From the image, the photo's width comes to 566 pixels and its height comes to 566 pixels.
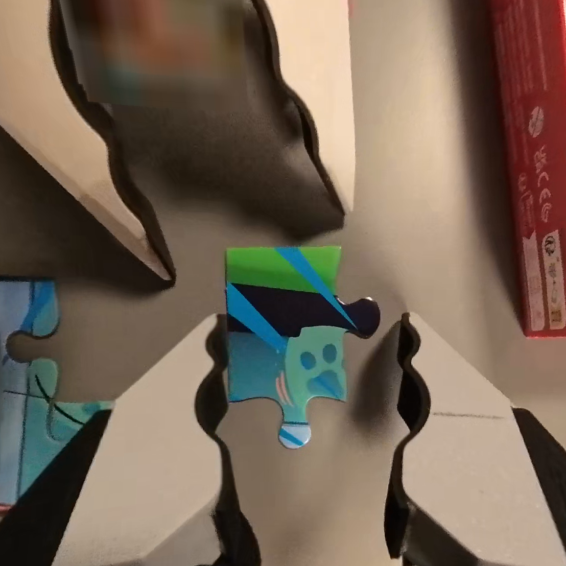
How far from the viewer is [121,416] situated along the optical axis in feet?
0.294

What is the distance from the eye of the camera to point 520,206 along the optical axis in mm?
144

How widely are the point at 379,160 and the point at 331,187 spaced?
2.9cm

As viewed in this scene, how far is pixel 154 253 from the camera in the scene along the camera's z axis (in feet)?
0.478

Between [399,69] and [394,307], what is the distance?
87 mm

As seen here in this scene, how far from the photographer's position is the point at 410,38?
0.165 metres

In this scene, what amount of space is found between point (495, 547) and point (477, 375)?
0.154 feet

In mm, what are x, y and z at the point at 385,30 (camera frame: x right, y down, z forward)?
(39, -90, 166)

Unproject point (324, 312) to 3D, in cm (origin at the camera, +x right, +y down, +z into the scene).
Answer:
(1.6, 1.2, 15.4)

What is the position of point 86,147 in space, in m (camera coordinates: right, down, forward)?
(-0.052, -0.035, 0.124)

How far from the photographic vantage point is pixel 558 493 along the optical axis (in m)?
0.063

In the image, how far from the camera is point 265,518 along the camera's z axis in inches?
5.71

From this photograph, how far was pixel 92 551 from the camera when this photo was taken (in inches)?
2.37

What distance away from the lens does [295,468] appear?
147mm

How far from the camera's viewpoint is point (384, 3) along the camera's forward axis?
0.550 ft
